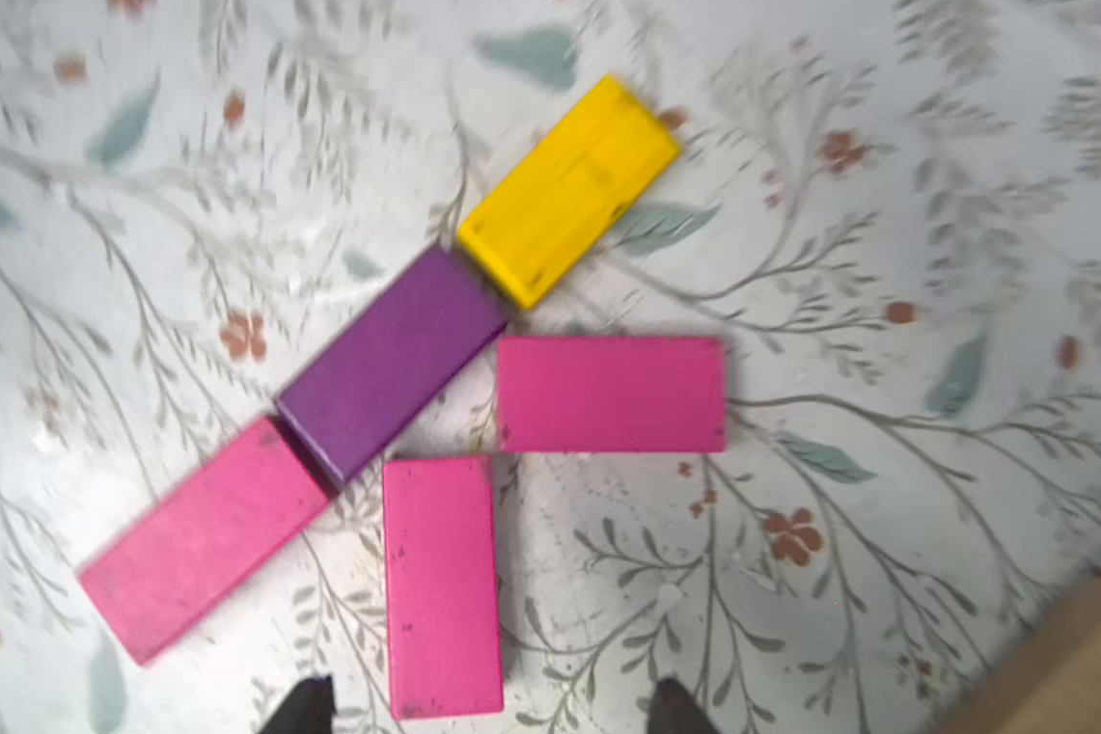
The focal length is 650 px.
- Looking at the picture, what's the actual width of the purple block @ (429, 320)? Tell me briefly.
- 1.1in wide.
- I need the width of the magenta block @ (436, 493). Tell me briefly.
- About 1.1in across.
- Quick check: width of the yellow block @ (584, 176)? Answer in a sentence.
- I'd put it at 1.1in.
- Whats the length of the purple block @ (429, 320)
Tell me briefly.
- 2.4in or so.
